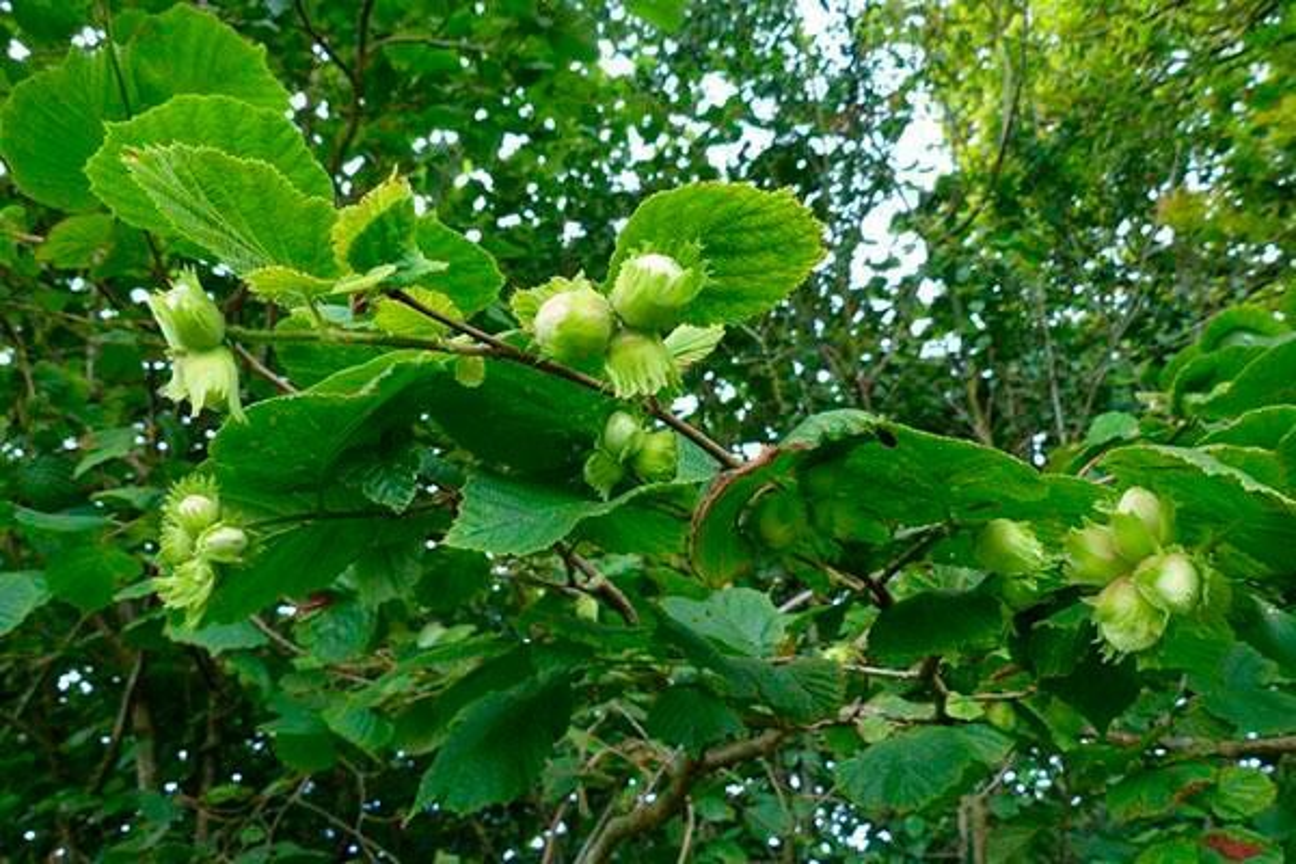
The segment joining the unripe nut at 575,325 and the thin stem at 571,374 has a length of 2.8 cm.
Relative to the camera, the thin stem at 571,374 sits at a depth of 42.8 cm.
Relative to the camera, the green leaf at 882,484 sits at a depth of 45.3 cm.
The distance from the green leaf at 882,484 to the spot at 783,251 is 6.6 cm.
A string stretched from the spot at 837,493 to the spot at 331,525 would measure 13.3 cm.
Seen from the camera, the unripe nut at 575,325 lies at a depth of 40.2 cm.
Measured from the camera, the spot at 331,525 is 48.3 cm away.
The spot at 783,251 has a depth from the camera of 42.9 cm.
